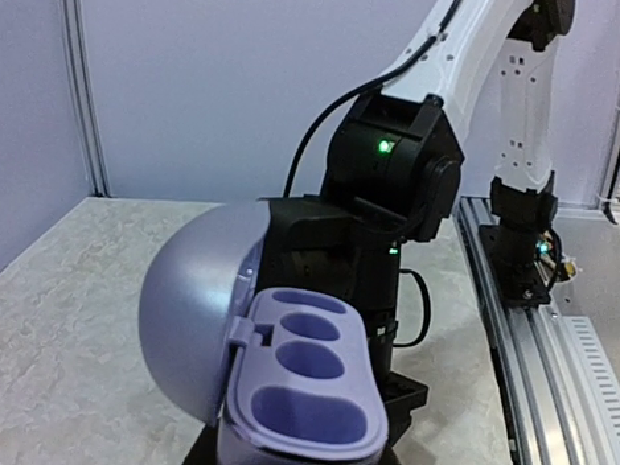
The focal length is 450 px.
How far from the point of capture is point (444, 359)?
0.460 meters

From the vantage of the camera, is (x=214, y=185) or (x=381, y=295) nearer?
(x=381, y=295)

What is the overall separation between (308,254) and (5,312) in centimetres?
50.7

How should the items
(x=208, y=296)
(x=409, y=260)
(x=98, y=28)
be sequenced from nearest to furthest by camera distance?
(x=208, y=296), (x=409, y=260), (x=98, y=28)

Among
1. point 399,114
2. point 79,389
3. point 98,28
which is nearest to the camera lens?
point 399,114

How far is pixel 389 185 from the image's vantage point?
0.264 meters

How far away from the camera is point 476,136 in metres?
0.750

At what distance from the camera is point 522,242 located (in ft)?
1.836

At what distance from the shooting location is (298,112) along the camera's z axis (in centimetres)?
76.6

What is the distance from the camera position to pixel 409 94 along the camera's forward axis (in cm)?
27.6

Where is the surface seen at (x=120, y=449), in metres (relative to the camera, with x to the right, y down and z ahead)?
(-0.171, 0.203, 0.358)

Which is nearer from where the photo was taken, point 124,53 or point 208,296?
point 208,296

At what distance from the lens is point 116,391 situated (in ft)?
1.373

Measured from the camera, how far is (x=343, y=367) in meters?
0.082

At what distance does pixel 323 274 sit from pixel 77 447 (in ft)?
1.010

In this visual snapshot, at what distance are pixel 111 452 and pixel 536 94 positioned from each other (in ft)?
1.781

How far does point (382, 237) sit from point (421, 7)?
546mm

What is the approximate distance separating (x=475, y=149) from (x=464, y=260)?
24.3cm

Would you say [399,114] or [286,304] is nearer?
[286,304]

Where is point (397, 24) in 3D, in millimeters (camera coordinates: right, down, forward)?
(145, -335, 667)

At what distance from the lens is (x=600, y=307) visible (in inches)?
20.18

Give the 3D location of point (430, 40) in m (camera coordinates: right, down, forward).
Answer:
(0.085, -0.132, 0.286)

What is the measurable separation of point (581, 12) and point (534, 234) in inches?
15.80
